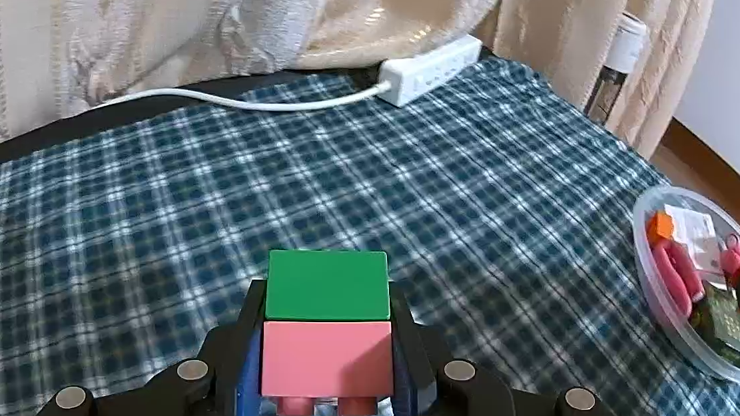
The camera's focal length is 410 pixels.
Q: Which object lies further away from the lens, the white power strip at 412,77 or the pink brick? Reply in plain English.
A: The white power strip is the more distant one.
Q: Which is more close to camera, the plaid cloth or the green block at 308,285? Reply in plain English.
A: Looks like the green block.
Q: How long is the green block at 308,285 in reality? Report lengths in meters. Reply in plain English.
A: It's about 0.030 metres long.
